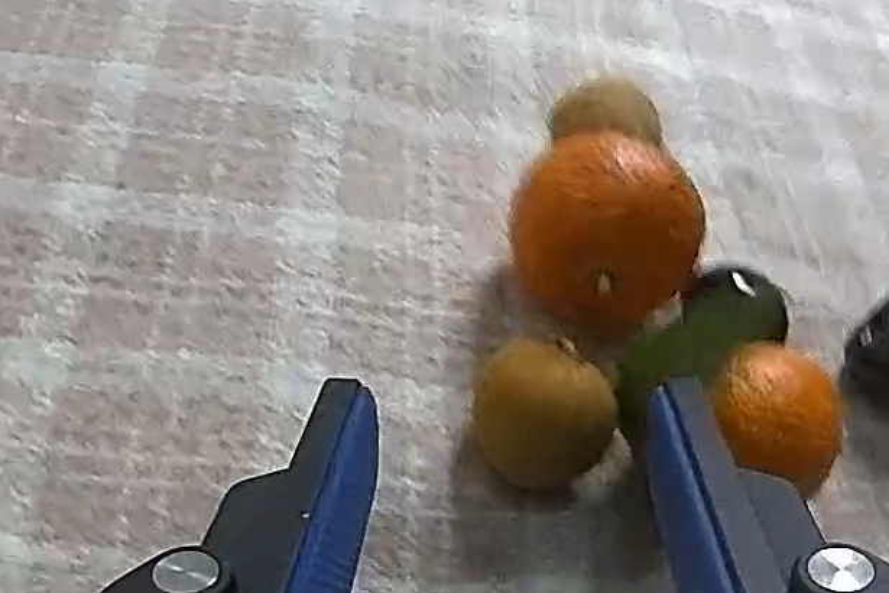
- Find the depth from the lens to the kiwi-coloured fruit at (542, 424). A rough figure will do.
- ~0.15 m
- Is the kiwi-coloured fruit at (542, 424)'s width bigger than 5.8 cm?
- no
